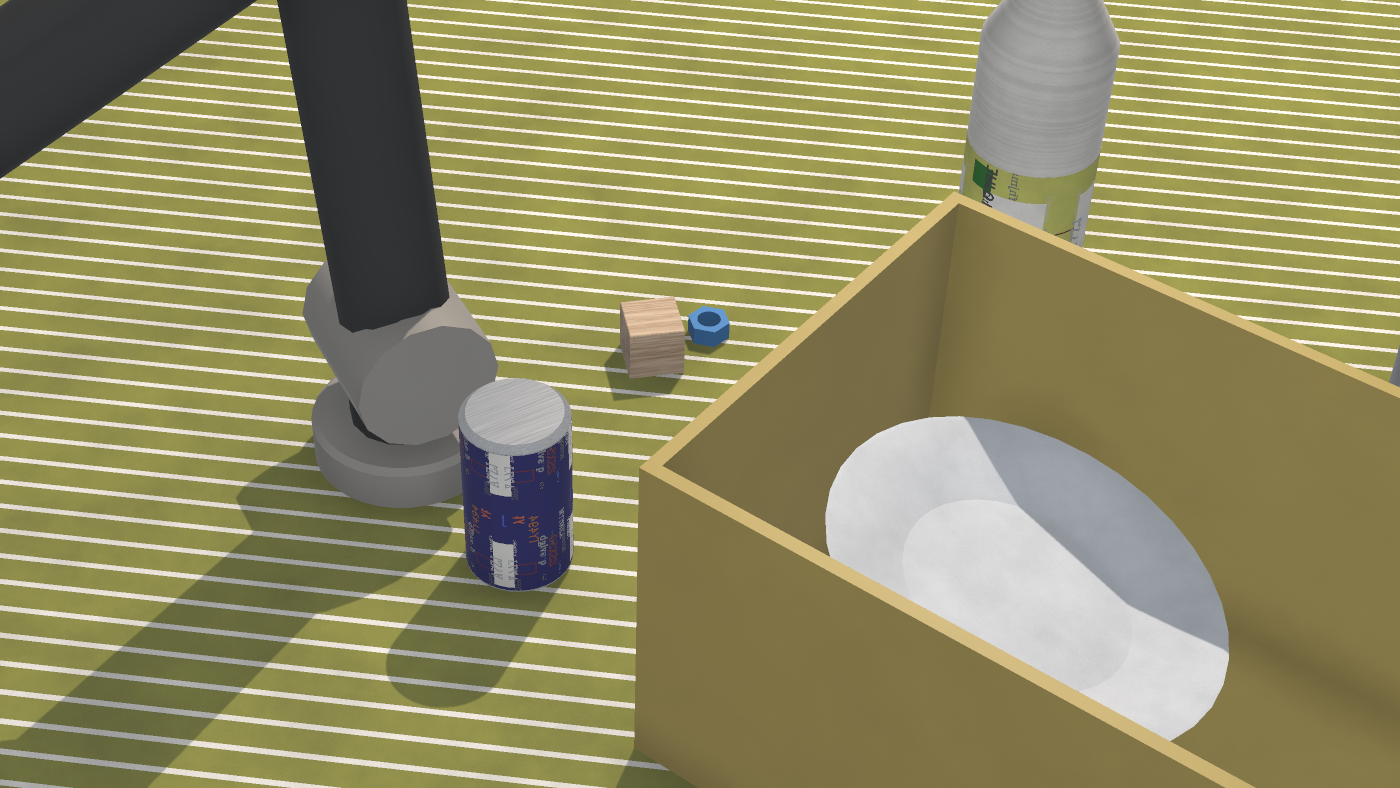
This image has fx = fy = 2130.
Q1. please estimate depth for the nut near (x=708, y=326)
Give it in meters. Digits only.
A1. 1.49

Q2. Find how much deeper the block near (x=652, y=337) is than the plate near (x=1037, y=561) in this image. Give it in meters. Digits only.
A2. 0.23

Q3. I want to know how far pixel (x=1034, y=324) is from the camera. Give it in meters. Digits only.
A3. 1.25

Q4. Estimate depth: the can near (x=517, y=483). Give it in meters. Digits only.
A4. 1.23

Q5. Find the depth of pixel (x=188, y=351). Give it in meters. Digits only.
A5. 1.45

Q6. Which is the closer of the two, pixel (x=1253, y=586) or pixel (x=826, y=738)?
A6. pixel (x=826, y=738)

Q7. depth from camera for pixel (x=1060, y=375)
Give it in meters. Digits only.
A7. 1.26

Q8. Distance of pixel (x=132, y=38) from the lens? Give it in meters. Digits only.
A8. 1.07

